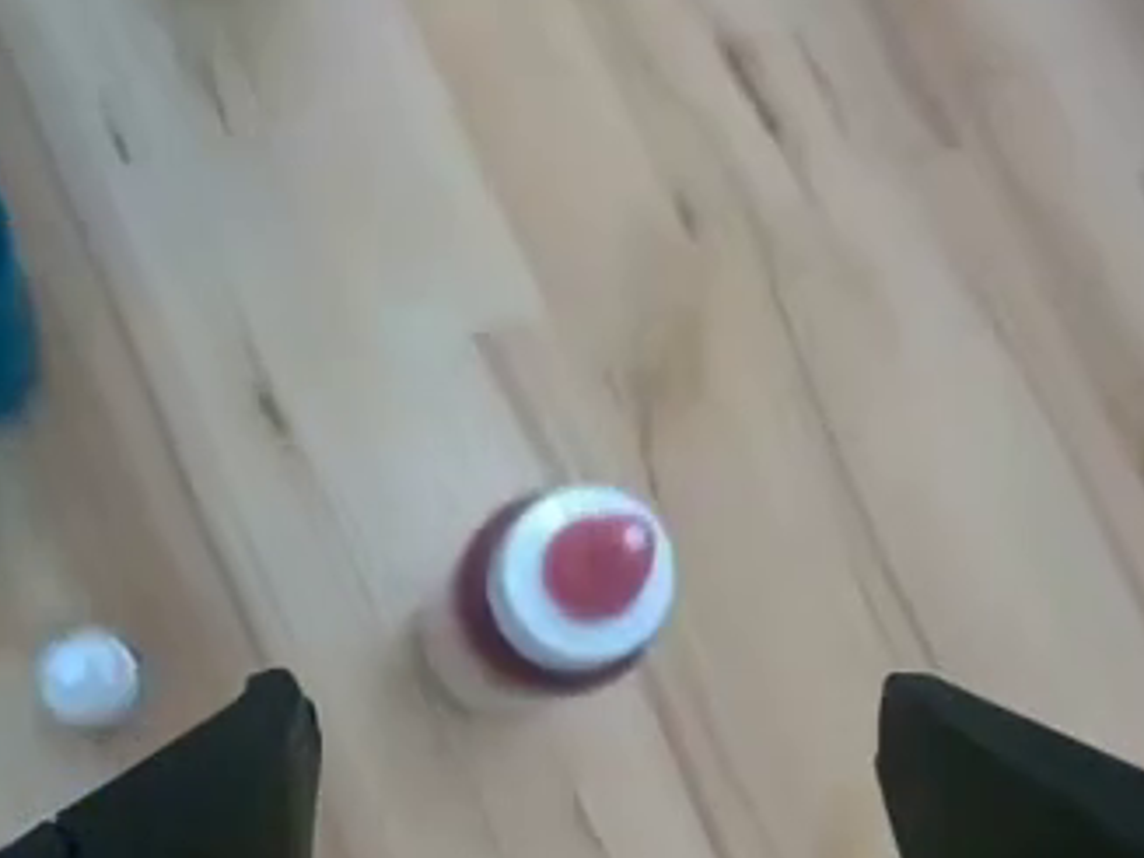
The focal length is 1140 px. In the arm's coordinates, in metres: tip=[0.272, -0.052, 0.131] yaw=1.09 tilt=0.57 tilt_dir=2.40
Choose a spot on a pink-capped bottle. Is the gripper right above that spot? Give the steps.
Pink-capped bottle: at (547, 618)
Spot straight below the gripper: (430, 734)
Error right in the image: about 0.007 m
Error up in the image: about 0.016 m
Image right, in the arm's axes = (cos(yaw), sin(yaw)) = (cos(1.09), sin(1.09)) = (0.462, 0.887)
Image up, in the arm's axes = (-sin(yaw), cos(yaw)) = (-0.887, 0.462)
Move = error right * image right + error up * image up = 0.007 * (0.462, 0.887) + 0.016 * (-0.887, 0.462) = (-0.011, 0.014) m
Goal = tip + move = (0.272, -0.052) + (-0.011, 0.014) = (0.261, -0.038) m
Distance to move = sqrt((-0.011)^2 + 0.014^2) = 0.018 m
Lined up (within 0.02 m)? 0.018 < 0.02, so yes
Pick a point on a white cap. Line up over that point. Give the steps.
White cap: at (585, 555)
Spot straight below the gripper: (430, 734)
Error right in the image: about 0.013 m
Error up in the image: about 0.026 m
Image right, in the arm's axes = (cos(yaw), sin(yaw)) = (cos(1.09), sin(1.09)) = (0.462, 0.887)
Image up, in the arm's axes = (-sin(yaw), cos(yaw)) = (-0.887, 0.462)
Move = error right * image right + error up * image up = 0.013 * (0.462, 0.887) + 0.026 * (-0.887, 0.462) = (-0.017, 0.024) m
Goal = tip + move = (0.272, -0.052) + (-0.017, 0.024) = (0.255, -0.028) m
Distance to move = sqrt((-0.017)^2 + 0.024^2) = 0.029 m
Lined up before moving (within 0.02 m)? 0.029 >= 0.02, so no
